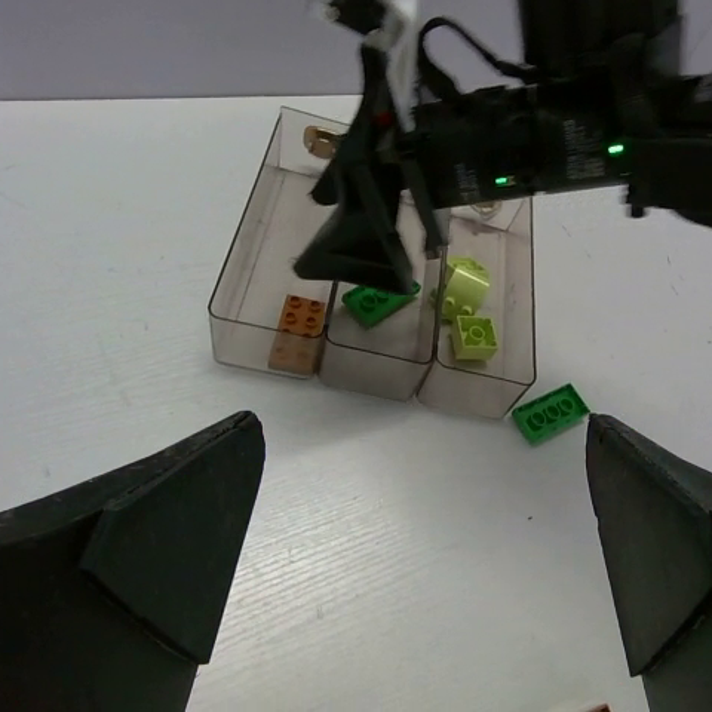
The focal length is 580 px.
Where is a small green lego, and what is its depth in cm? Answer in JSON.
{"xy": [540, 419], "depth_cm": 48.2}
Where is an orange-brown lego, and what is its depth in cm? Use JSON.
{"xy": [297, 347], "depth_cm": 40.8}
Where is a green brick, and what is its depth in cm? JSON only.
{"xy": [370, 304], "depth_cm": 48.8}
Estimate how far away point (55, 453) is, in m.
0.37
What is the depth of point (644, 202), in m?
0.27
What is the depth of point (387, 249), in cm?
31.7
